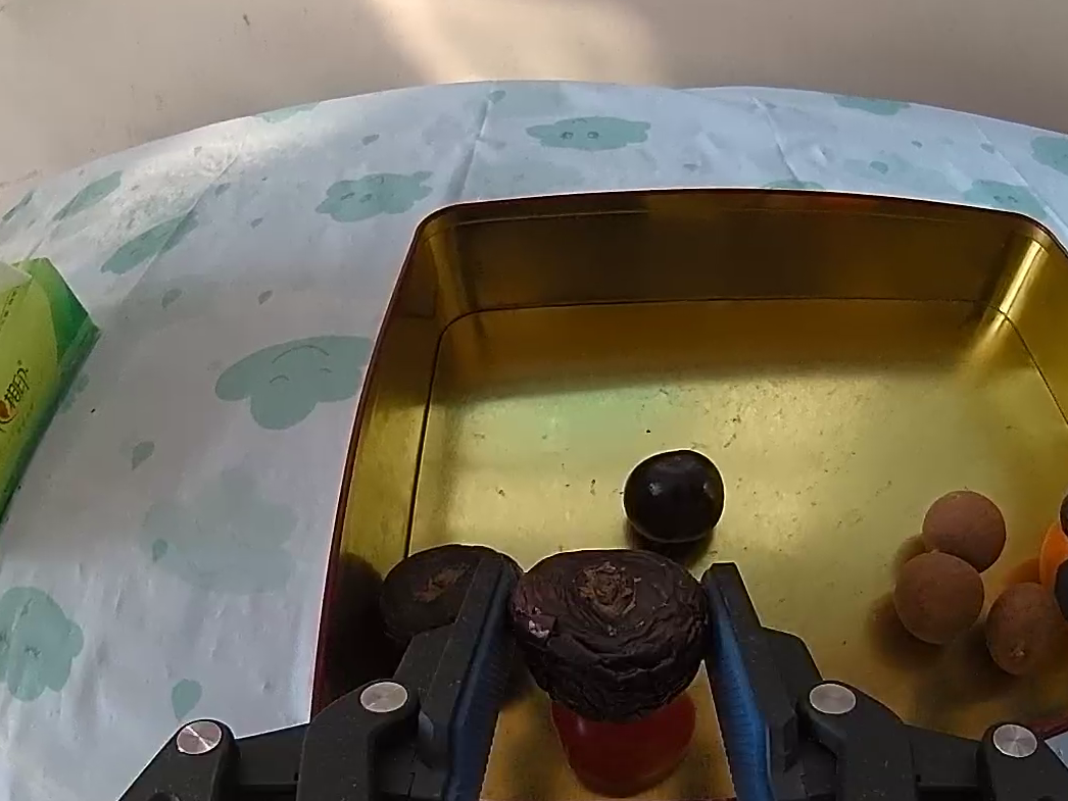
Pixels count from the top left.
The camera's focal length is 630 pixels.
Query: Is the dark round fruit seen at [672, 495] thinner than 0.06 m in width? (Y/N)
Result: Y
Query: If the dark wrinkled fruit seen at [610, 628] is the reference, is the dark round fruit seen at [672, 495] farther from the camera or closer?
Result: farther
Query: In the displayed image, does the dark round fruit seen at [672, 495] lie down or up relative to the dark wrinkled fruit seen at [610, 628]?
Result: up
